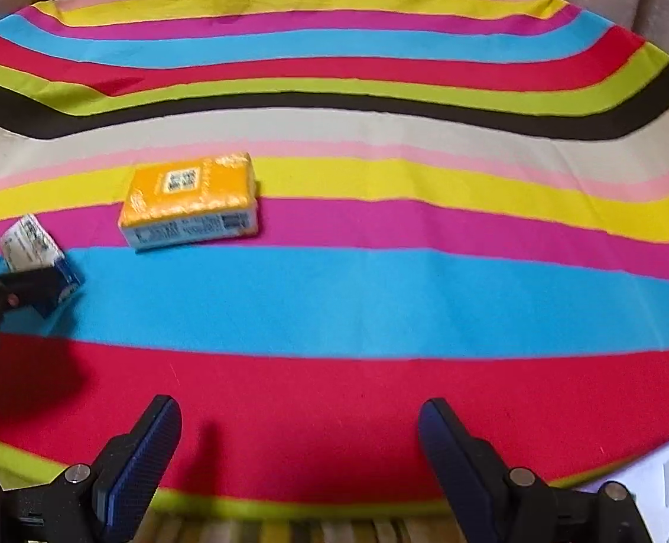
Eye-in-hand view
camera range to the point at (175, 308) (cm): 16.5
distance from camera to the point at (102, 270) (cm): 17.7
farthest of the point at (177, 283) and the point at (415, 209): point at (415, 209)
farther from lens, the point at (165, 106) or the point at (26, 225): point at (165, 106)
